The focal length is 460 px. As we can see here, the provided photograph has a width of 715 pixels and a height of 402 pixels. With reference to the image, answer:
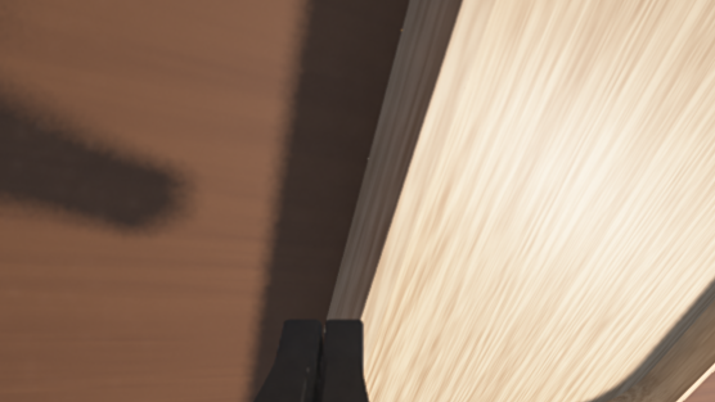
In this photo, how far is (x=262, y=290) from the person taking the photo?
0.146 m

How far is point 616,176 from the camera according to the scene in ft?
0.520

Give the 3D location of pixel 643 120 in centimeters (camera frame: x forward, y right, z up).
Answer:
(14.6, 9.1, 2.6)

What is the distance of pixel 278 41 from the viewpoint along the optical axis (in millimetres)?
103

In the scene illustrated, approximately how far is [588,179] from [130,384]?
167mm

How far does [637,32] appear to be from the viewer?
12.5cm

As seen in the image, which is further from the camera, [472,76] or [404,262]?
[404,262]

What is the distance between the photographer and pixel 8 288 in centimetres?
12.0

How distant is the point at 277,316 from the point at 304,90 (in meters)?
0.080

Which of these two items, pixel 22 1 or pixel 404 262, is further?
pixel 404 262

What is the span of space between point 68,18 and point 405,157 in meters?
0.073

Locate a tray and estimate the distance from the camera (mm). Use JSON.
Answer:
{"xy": [565, 202], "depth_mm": 158}

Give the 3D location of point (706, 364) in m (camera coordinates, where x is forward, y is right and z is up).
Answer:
(0.243, 0.187, -0.088)

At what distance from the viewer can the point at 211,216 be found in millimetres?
125

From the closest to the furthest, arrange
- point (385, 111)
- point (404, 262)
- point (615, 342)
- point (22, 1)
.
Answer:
point (22, 1) → point (385, 111) → point (404, 262) → point (615, 342)

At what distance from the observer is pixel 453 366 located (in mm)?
202

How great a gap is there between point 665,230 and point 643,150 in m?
0.053

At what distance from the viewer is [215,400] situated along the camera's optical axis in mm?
172
